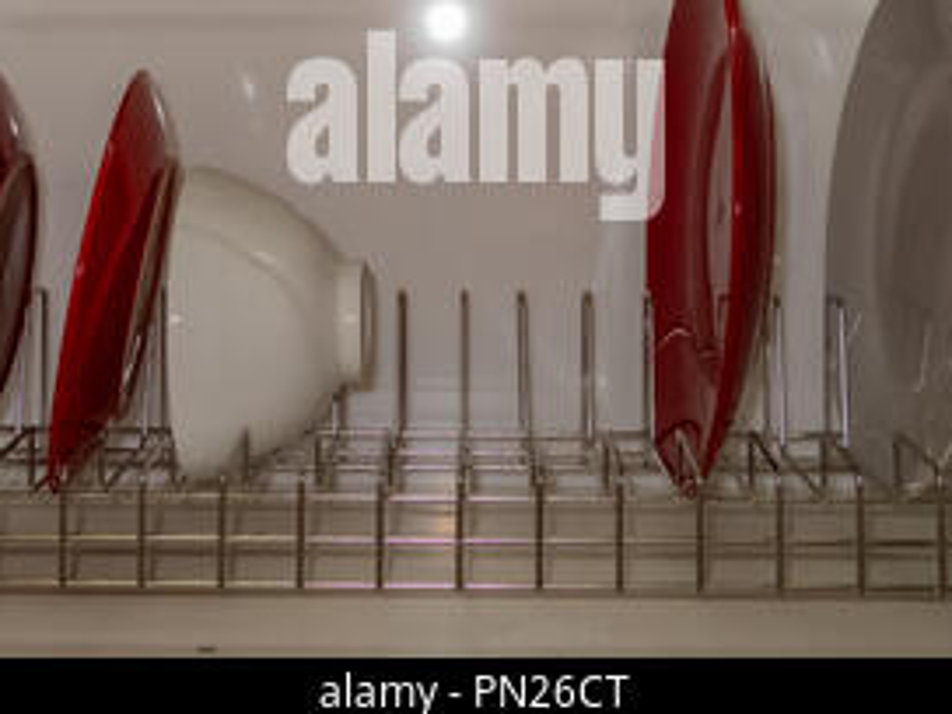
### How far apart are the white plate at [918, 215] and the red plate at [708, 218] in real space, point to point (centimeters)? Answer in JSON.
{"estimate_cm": 10.6}

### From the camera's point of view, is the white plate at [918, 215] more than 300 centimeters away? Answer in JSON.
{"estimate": false}

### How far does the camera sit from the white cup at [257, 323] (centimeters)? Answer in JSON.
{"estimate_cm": 111.8}

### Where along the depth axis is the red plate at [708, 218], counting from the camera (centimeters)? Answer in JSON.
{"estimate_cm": 119.6}

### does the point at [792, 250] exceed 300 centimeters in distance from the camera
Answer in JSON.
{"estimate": false}

